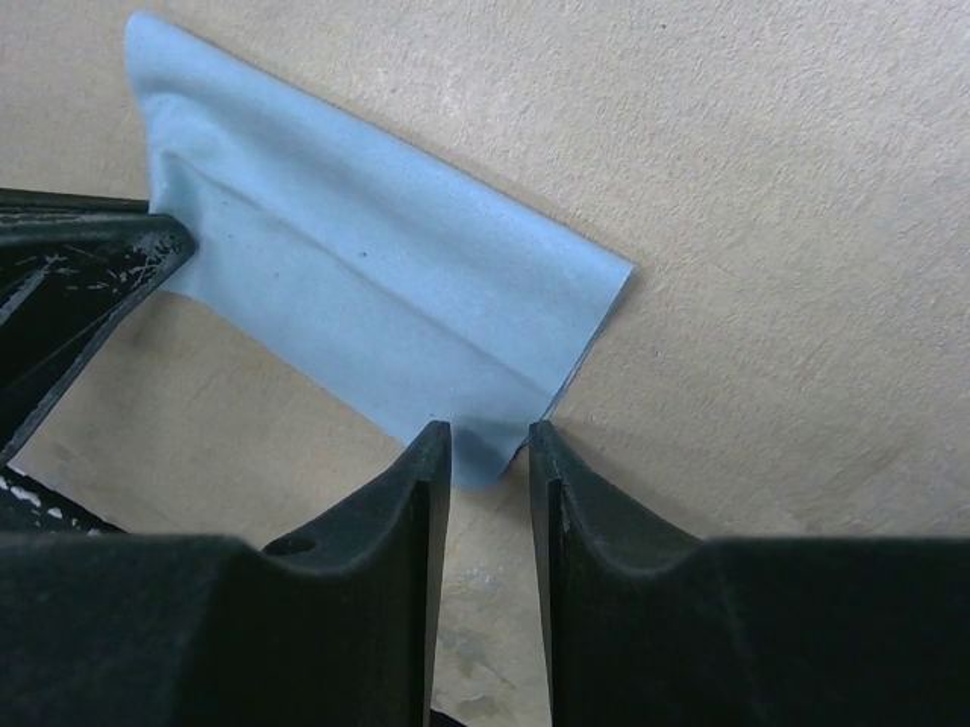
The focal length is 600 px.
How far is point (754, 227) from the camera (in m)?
0.126
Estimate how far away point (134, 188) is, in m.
0.169
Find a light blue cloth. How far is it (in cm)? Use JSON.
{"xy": [429, 299], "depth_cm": 15.0}
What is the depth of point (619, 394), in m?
0.144
